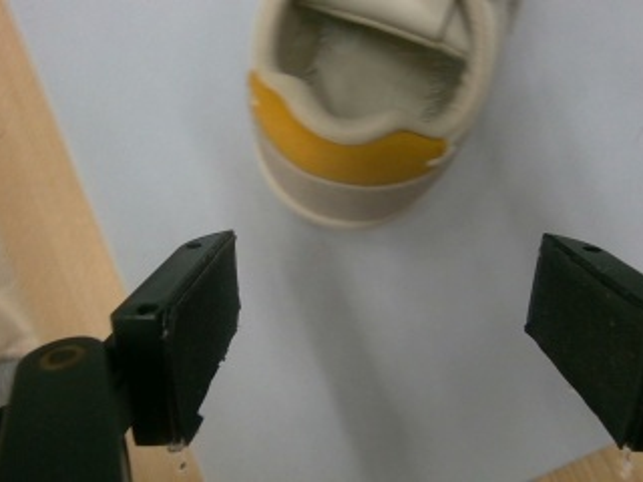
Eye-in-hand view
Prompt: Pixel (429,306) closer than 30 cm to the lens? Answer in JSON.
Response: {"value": true}

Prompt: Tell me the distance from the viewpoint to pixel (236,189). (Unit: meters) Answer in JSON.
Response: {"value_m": 0.153}

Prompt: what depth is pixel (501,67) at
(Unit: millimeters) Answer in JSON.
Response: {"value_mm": 155}

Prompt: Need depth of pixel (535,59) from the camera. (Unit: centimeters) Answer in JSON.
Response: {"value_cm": 15.5}

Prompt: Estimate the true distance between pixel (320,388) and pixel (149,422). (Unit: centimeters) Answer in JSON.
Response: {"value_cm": 9.0}

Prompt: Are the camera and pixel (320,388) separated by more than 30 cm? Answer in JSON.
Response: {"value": false}

